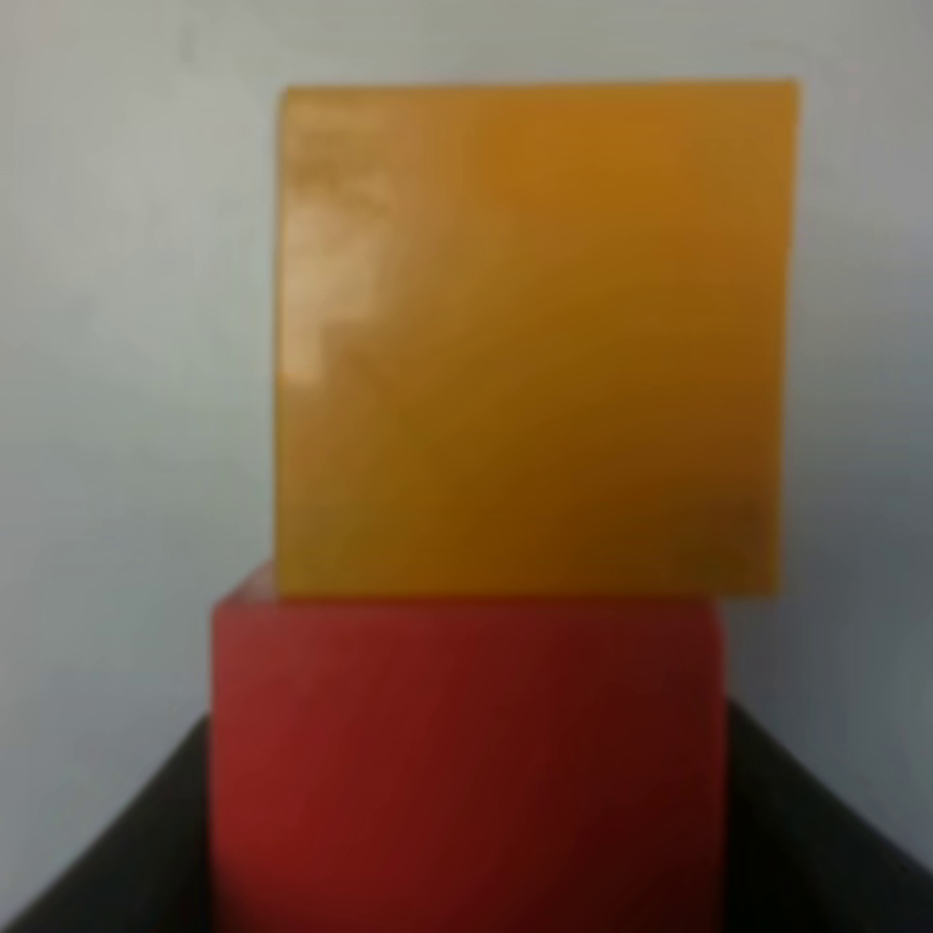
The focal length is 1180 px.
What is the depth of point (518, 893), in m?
0.088
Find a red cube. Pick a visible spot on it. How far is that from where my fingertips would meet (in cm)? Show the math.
Where the fingertips would meet: at (440, 763), depth ≈ 12.0 cm
Red cube: at (471, 766), depth ≈ 8.7 cm
Forward = object depth - fingertip depth = 8.7 - 12.0 = -3.3 cm
Right of the fingertips ≈ 0.2 cm
Down from the fingertips ≈ -0.8 cm
Distance = √(forward² + right² + down²) = √((-3.3)² + 0.2² + (-0.8)²) = 3.4 cm
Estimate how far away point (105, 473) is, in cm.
12.9
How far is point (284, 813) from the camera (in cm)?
8.9
